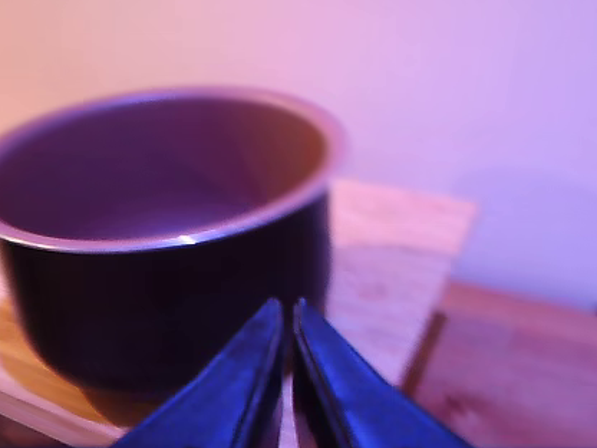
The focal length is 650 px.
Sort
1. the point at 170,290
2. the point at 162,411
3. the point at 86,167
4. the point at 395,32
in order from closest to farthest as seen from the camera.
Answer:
the point at 162,411
the point at 170,290
the point at 86,167
the point at 395,32

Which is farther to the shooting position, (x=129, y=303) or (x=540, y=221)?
(x=540, y=221)

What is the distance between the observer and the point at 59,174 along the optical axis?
1.157 ft

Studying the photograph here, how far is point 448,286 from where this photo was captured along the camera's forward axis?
65.7 centimetres

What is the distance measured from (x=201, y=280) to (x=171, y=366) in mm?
46

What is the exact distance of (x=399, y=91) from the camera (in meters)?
0.571

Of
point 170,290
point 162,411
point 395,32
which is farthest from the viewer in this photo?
point 395,32

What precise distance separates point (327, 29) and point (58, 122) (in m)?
0.286

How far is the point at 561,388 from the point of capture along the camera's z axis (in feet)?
1.750

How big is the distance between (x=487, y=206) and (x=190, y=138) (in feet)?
1.045

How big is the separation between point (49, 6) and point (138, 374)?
1.725 feet

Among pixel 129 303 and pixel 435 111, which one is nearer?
pixel 129 303

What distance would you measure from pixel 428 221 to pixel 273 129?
172mm

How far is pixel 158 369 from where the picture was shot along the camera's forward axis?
287 mm

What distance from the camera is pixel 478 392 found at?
1.742 ft

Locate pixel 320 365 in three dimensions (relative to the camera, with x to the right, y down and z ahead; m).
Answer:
(0.003, 0.022, 0.102)

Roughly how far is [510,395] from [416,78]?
0.268 m

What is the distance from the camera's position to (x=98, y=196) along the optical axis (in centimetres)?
37.2

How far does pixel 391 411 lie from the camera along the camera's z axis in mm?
90

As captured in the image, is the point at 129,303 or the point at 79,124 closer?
the point at 129,303

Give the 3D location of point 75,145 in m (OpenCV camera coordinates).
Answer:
(-0.126, -0.044, 0.362)

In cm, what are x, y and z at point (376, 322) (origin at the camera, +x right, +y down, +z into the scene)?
(4.5, 5.6, 38.1)

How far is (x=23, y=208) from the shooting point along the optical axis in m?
0.323
